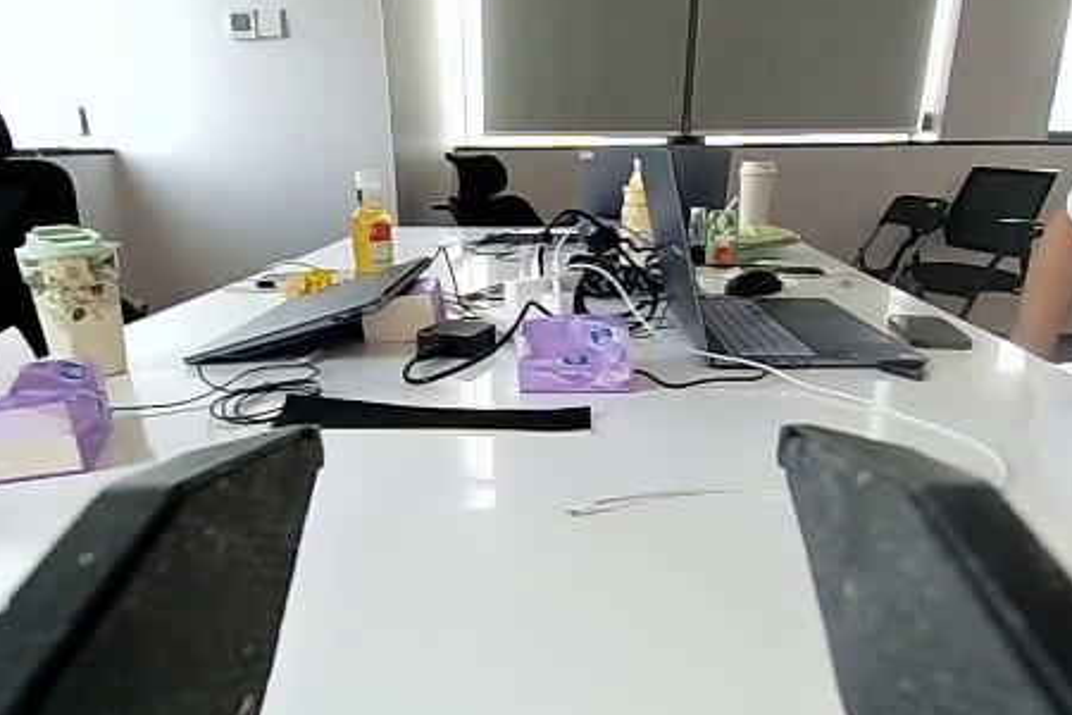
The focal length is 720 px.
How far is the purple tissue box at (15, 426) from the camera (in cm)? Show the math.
True size: about 6.8 cm
Endpoints: (9, 386), (24, 478)
Size in pixels = sqrt((24 - 9)^2 + (478 - 386)^2) = 93 px
Distance = focal length * true size / size in pixels = 720 * 6.8 / 93 = 52.6 cm
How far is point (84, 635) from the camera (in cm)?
5.8
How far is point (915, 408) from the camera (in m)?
0.68
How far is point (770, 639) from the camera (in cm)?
36.7
